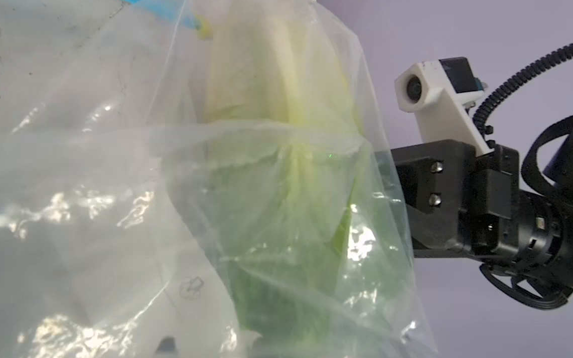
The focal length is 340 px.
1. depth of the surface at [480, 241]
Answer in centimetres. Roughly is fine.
~24 centimetres
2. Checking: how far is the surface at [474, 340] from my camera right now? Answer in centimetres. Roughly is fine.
~69 centimetres
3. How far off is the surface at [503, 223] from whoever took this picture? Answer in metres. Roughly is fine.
~0.23 metres
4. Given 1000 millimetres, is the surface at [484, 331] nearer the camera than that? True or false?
true
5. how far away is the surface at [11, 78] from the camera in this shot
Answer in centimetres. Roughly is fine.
~10 centimetres
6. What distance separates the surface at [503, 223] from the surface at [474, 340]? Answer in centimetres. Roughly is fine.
~55 centimetres
